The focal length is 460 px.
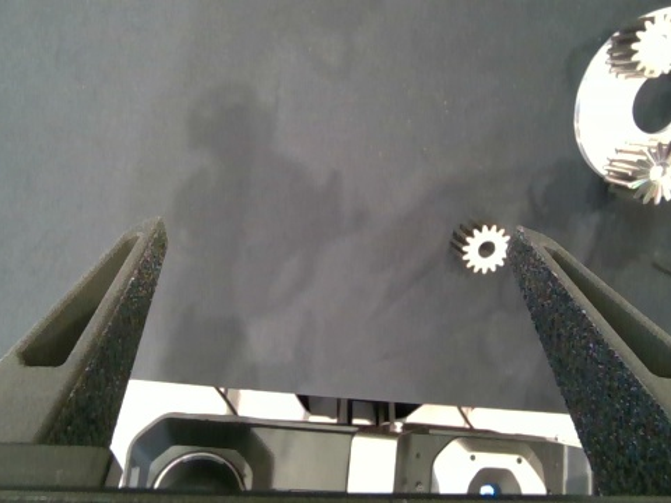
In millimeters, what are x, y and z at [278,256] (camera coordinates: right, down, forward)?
(-48, 4, 381)

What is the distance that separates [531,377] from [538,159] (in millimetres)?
215

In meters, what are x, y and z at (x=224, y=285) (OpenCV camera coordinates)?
(-0.095, 0.029, 0.380)

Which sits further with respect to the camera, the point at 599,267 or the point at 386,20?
the point at 599,267

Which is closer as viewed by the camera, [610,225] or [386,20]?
[386,20]

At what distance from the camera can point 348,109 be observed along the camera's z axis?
354 millimetres

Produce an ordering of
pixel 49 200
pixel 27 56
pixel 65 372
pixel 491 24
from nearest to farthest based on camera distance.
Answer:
pixel 65 372, pixel 27 56, pixel 49 200, pixel 491 24

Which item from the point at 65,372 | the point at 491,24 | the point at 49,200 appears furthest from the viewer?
the point at 491,24

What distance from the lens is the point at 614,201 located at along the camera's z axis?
1.384 feet

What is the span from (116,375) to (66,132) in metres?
0.301

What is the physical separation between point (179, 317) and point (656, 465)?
0.358 meters

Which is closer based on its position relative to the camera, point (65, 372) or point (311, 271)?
point (65, 372)

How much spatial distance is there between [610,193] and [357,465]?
37.3 cm

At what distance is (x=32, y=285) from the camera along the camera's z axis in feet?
1.147

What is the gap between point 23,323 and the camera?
0.357 meters

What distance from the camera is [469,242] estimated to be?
382mm

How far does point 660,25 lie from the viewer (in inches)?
14.09

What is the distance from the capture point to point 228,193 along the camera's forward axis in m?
0.357

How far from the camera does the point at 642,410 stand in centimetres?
8.0

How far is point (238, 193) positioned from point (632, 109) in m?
0.337

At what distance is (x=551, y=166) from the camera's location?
1.314 feet

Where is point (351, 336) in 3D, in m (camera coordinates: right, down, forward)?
(0.014, 0.077, 0.416)

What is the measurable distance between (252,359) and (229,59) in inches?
9.92
